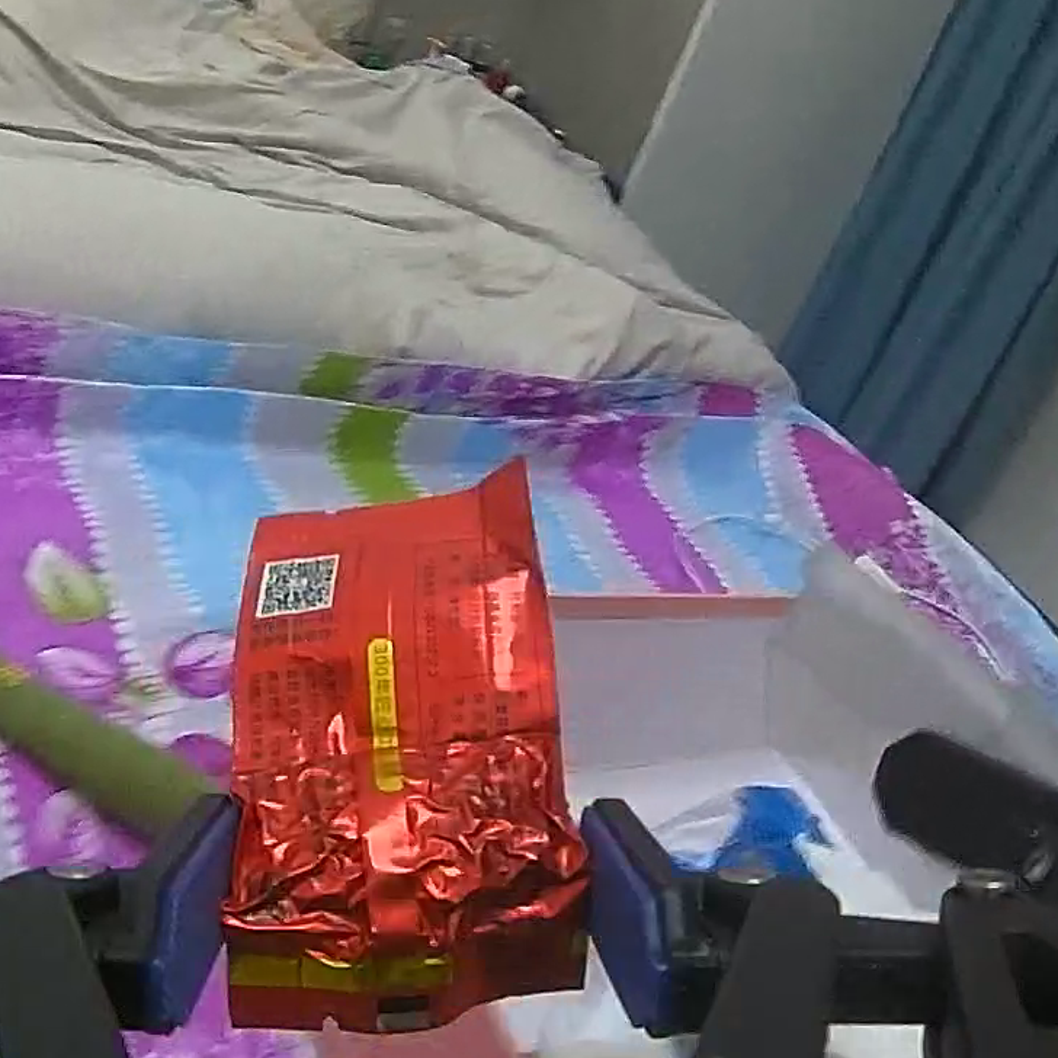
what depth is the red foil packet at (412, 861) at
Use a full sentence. The estimated depth of the red foil packet at (412, 861) from the camera is 5.6 inches.
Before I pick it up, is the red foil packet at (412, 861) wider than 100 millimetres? No
